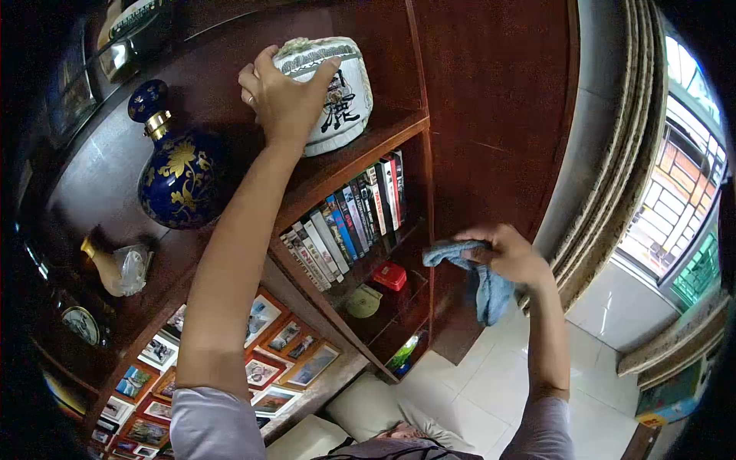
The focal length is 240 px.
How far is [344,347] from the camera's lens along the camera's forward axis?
101.2 cm

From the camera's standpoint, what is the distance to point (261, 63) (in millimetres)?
201

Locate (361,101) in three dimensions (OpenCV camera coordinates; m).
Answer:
(-0.025, -0.195, 0.305)

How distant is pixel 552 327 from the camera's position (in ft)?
0.806

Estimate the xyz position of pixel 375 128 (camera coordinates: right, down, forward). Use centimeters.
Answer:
(-0.5, -18.0, 37.1)

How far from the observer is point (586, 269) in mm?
945

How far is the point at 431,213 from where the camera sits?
592mm

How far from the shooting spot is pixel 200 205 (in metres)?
0.227

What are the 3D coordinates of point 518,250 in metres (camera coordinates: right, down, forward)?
(0.188, 0.022, 0.275)

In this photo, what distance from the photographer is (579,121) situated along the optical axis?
739 mm

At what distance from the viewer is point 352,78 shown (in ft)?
0.894

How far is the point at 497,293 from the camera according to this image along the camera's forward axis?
32.6 cm
